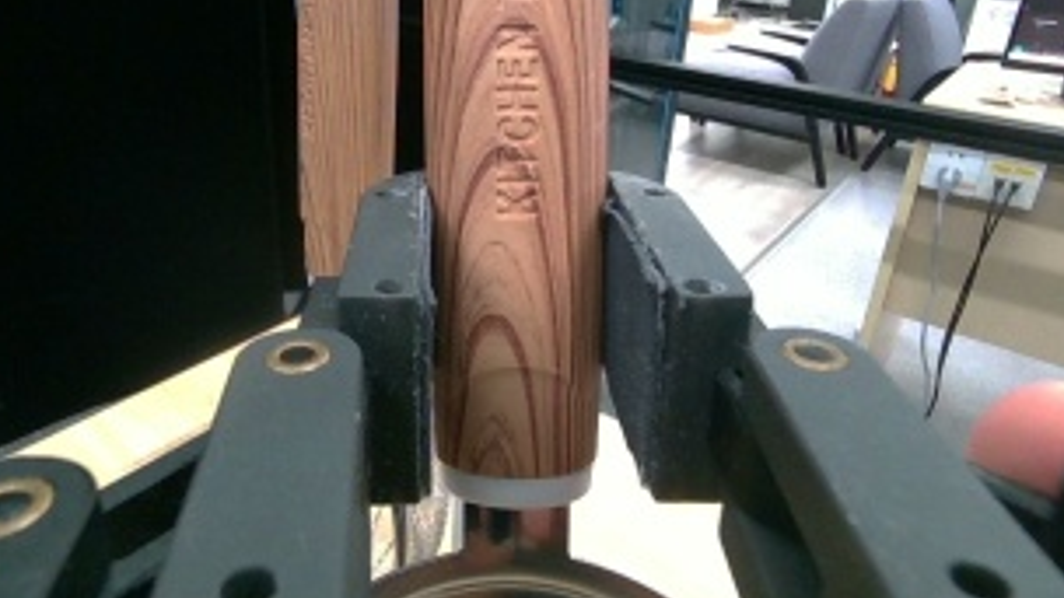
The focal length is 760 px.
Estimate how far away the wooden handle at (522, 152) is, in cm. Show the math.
Real span ≈ 2.2 cm
Edges: (428, 152), (603, 152)
Span in pixels = 603 - 428 = 175 px
Depth = focal length · real span / span in pixels = 760 · 2.2 / 175 = 9.6 cm
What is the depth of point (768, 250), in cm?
245.4
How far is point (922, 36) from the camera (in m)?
3.076
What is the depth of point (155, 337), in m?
1.321
